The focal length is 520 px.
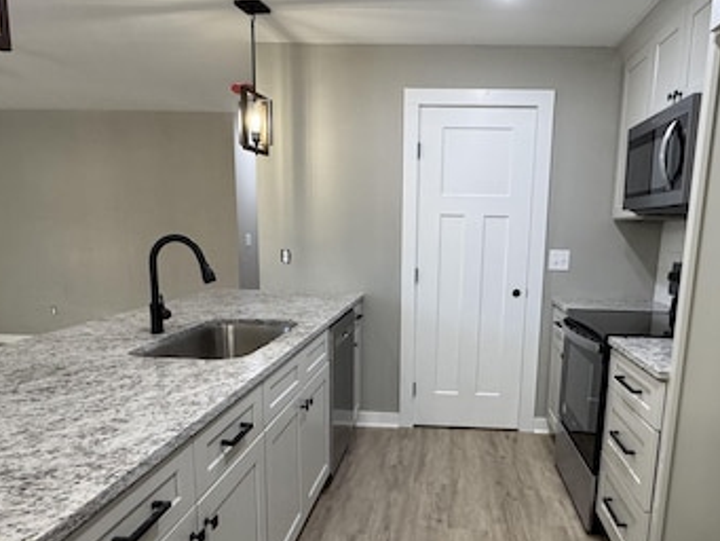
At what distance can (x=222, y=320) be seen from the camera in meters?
2.59

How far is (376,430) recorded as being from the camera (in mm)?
3582

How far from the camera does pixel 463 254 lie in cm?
348

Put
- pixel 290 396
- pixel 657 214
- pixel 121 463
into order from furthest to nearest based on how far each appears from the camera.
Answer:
pixel 657 214, pixel 290 396, pixel 121 463

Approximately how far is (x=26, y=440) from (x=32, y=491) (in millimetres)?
258

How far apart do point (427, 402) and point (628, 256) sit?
5.47 feet

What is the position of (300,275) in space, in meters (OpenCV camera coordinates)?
(-0.37, 0.06, 3.71)

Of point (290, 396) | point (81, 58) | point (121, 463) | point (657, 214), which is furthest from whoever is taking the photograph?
point (81, 58)

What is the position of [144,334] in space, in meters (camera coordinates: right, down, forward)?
(-0.83, 0.27, 2.18)

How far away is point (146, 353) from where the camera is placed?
6.52 ft

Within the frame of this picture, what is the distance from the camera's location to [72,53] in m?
4.25

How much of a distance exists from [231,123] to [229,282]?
1.79 meters

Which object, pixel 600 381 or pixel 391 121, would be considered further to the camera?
pixel 391 121

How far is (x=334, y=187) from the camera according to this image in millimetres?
3634

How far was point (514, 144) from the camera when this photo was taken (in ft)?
11.1

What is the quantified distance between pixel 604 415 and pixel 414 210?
73.0 inches

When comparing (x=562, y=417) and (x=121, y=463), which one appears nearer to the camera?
(x=121, y=463)

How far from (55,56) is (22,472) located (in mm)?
4130

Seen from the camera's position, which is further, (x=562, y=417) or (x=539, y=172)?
(x=539, y=172)

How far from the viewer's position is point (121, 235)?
21.2 ft

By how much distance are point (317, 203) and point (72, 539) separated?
2.93 meters

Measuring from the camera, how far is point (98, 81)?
5134mm

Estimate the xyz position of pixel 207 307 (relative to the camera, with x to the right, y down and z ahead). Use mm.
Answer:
(-786, 223, 2924)
